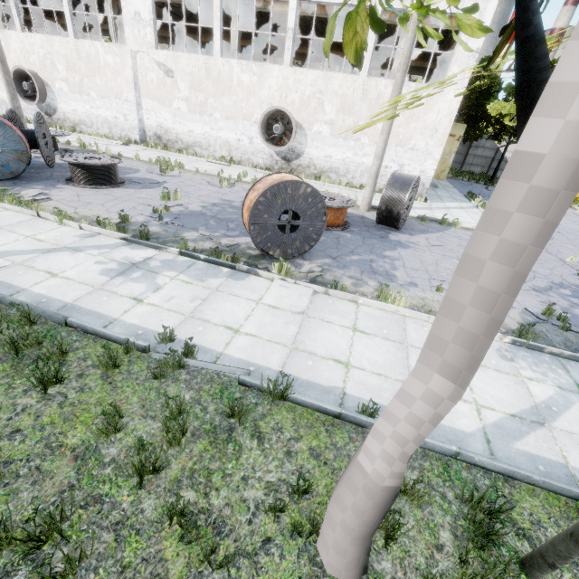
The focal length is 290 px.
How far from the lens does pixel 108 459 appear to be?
3133mm

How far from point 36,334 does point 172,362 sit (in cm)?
202

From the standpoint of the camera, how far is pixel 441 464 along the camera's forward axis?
3.58m

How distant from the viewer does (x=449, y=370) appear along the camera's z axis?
129 cm

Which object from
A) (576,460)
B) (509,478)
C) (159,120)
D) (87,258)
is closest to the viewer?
(509,478)

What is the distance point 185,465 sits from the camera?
3182 mm

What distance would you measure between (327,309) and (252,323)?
65.7 inches

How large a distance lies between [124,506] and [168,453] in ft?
1.88

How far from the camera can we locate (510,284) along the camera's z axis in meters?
1.00

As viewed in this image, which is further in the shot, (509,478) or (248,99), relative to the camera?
(248,99)

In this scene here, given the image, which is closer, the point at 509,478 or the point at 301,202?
the point at 509,478

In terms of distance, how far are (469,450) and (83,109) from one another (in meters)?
27.1

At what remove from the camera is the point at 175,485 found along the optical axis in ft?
9.87

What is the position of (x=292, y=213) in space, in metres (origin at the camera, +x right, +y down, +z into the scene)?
(0.09, -2.07, 7.91)

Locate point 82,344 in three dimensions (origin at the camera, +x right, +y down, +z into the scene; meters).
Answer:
(-3.17, 0.84, 4.44)

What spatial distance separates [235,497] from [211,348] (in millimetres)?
2209

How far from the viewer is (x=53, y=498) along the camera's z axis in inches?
110

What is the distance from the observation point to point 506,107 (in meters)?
24.7

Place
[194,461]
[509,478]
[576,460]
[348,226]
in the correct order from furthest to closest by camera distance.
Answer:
[348,226] → [576,460] → [509,478] → [194,461]

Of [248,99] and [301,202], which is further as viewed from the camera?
[248,99]

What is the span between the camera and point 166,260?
7.00 meters

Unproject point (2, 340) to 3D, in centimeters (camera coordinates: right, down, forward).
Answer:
(-426, 76, 429)

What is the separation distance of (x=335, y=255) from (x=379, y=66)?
2993 cm
